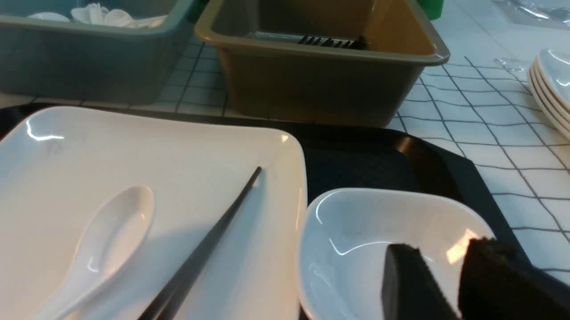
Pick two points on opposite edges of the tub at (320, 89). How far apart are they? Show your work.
Physical span ≈ 20.0 cm
Edge pixels: (221, 64), (442, 64)
Apparent span = 442 - 221 = 221 px
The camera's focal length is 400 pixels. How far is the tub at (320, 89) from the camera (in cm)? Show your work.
Depth = focal length · physical span / apparent span = 400 · 20.0 / 221 = 36.2 cm
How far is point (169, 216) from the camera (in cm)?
30.7
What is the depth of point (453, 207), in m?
0.28
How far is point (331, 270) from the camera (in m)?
0.28
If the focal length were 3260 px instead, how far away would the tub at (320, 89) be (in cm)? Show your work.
Depth = focal length · physical span / apparent span = 3260 · 20.0 / 221 = 295.0 cm
